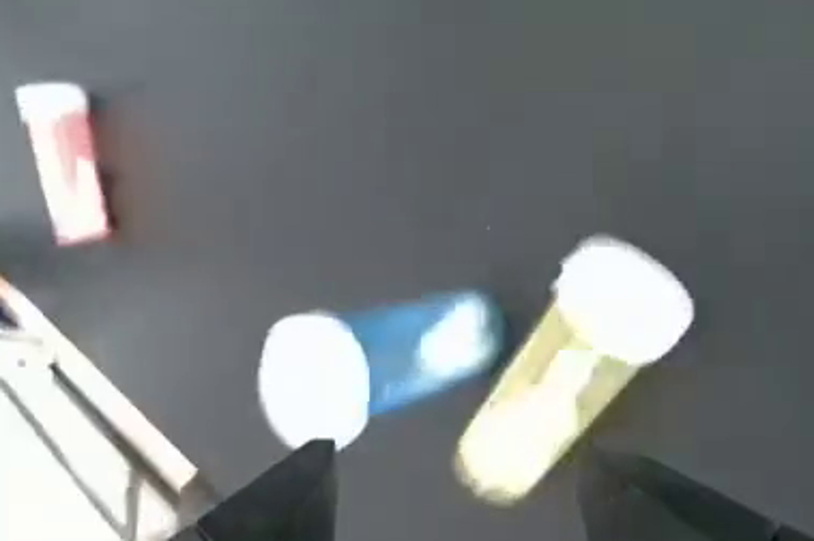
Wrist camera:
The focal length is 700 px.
the yellow bottle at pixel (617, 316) from gripper fingertips ... 5.7 cm.
the white cap at pixel (312, 366) approach-axis distance ahead of gripper ... 4.3 cm.
gripper lateral delta to the white cap at pixel (312, 366) ... Left 2.7 cm.
